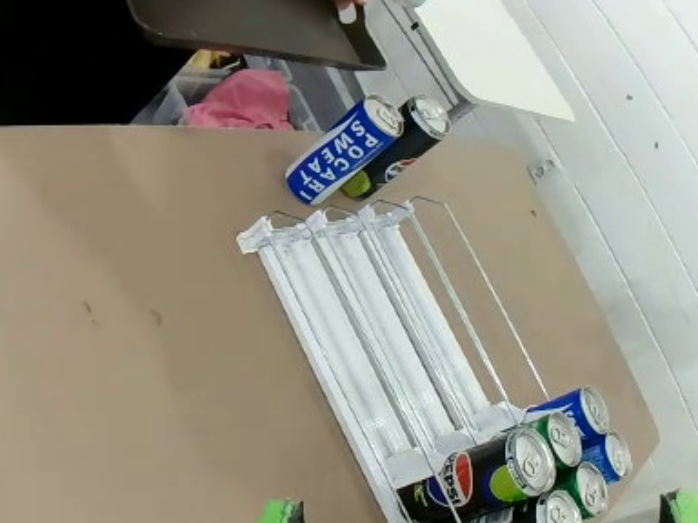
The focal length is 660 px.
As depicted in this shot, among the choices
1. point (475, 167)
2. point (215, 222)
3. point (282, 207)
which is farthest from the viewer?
point (475, 167)

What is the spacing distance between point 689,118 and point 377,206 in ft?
4.684

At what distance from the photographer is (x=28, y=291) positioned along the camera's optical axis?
44.0 centimetres

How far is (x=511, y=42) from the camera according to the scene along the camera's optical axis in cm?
150.2

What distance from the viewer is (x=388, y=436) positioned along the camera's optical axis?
595 millimetres

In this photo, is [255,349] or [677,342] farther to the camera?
[677,342]

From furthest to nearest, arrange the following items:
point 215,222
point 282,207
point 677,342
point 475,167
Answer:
point 677,342, point 475,167, point 282,207, point 215,222

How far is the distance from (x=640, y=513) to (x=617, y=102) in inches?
52.31

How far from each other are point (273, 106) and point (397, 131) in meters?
1.233

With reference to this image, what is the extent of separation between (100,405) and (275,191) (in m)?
0.304

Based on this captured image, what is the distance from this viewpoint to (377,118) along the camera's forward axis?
61.2 centimetres

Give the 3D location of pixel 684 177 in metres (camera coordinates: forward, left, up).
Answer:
(1.778, -0.989, 0.263)

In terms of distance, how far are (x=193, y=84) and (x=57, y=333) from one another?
1523 mm

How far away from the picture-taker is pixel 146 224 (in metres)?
0.541

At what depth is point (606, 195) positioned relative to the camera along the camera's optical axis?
194.6 centimetres

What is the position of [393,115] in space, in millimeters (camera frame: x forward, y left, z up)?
(644, -43, 145)

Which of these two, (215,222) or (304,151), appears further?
(304,151)

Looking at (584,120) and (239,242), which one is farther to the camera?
(584,120)

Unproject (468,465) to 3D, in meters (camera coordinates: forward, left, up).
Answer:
(0.507, -0.095, -0.164)

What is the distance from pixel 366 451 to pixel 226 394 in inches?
5.48

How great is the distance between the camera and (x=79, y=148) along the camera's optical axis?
529mm

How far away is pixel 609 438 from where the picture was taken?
0.599 metres

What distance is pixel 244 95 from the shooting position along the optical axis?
1.747 meters
